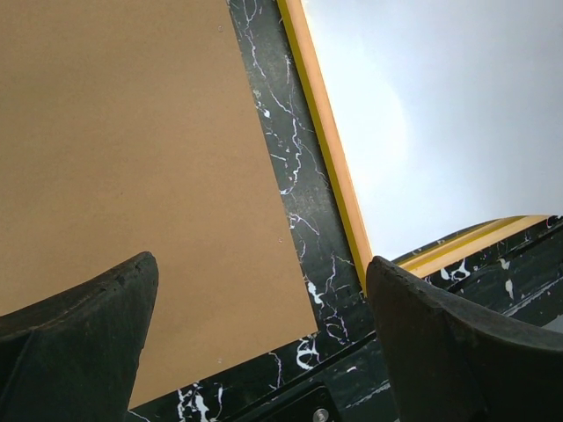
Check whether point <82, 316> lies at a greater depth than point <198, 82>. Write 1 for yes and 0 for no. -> 0
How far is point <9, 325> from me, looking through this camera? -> 7.5 centimetres
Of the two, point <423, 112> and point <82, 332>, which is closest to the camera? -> point <82, 332>
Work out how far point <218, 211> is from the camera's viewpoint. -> 37.6 centimetres
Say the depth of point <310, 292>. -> 42.5 centimetres
